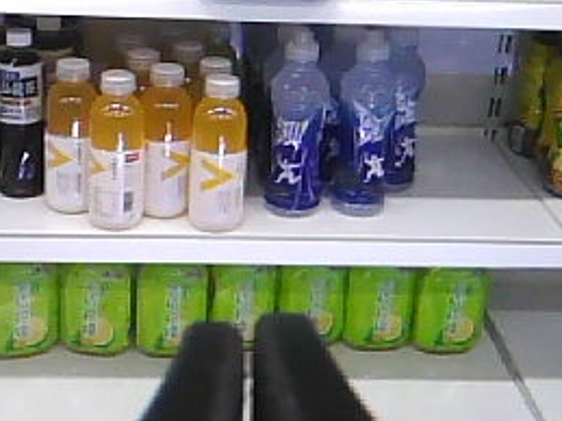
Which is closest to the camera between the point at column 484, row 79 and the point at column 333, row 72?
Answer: point at column 333, row 72
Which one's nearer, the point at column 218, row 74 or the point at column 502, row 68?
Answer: point at column 218, row 74
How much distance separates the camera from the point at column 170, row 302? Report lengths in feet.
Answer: 4.7
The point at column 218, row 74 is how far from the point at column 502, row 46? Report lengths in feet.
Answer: 1.8
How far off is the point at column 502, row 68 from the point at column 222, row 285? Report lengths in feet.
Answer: 1.8
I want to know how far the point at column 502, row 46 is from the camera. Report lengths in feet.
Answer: 5.2
